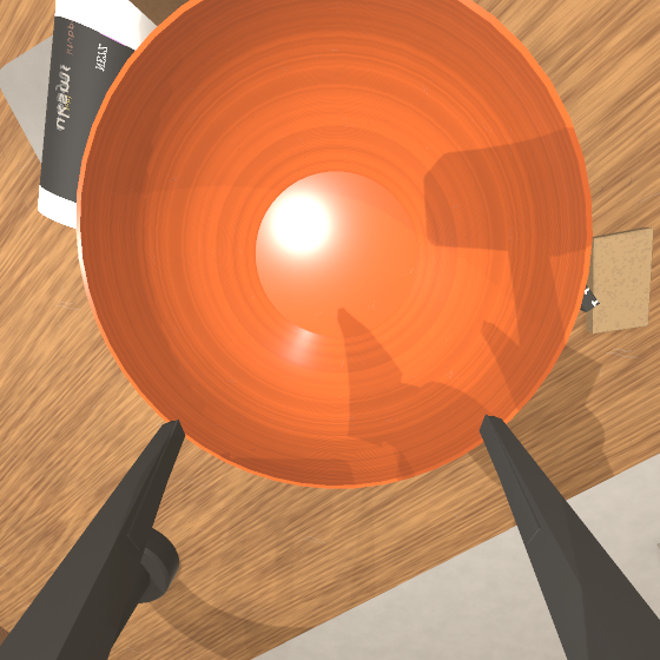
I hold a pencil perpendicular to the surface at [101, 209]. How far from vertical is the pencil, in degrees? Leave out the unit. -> 87
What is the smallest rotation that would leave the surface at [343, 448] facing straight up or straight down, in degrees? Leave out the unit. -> 78
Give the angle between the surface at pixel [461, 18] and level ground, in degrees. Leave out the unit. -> 89
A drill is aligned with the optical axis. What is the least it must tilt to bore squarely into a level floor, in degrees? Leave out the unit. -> 19
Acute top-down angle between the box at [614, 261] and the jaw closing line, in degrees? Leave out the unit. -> 79
